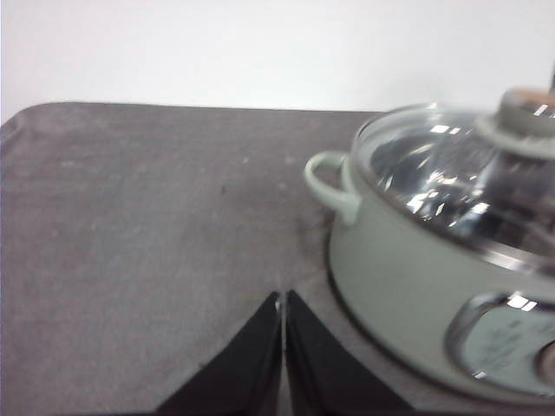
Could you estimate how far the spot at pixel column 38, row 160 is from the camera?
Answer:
21.1 inches
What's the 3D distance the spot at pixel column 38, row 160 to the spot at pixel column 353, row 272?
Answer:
18.4 inches
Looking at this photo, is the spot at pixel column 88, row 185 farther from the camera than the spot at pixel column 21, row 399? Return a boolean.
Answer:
true
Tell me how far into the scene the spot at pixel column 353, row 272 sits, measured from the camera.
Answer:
12.0 inches
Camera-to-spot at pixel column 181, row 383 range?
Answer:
11.5 inches
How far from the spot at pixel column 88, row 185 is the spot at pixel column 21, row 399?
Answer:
11.1 inches
